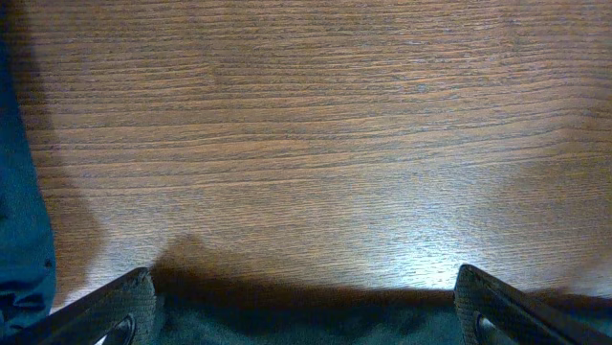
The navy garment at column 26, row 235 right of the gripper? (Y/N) N
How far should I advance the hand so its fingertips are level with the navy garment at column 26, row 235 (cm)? 4.7
